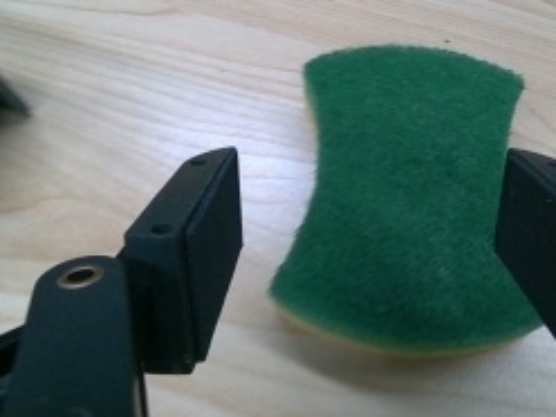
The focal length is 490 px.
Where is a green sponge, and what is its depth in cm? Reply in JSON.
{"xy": [393, 276], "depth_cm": 13.3}
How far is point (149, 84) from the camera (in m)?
0.200
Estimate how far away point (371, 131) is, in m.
0.152
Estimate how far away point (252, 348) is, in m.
0.152
